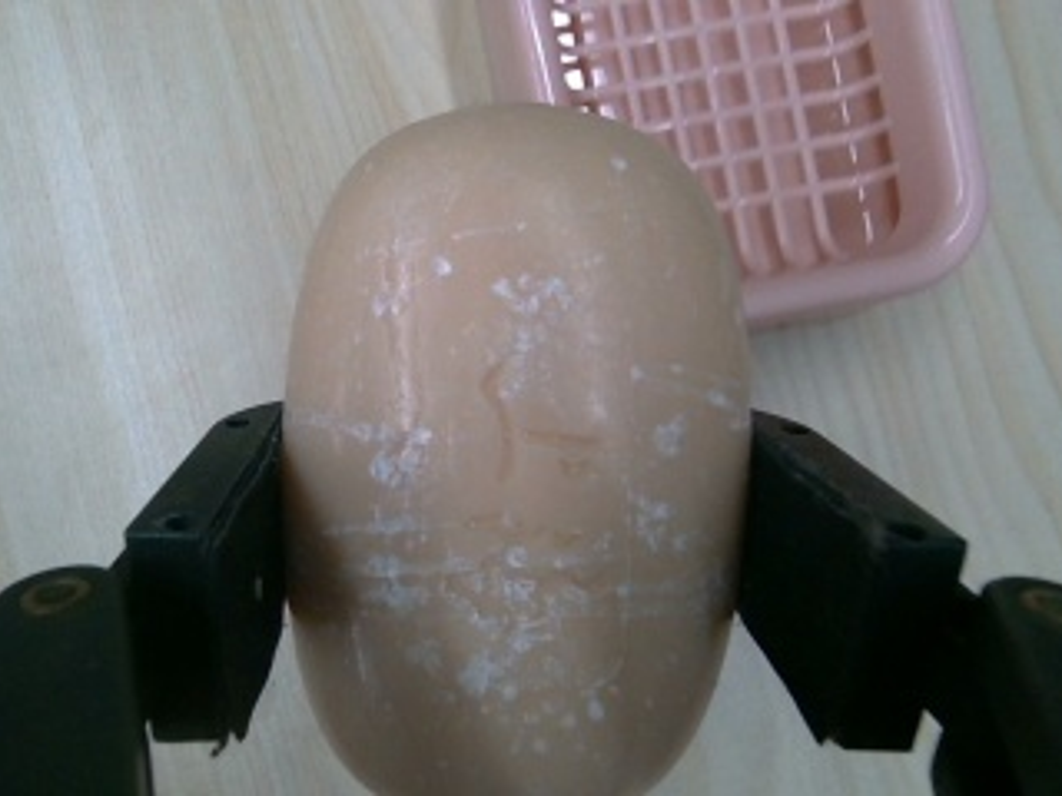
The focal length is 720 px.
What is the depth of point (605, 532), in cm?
6.8
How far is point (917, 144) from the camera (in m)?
0.145
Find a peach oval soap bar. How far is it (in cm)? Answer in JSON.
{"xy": [516, 412], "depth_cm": 6.7}
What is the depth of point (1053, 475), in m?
0.171
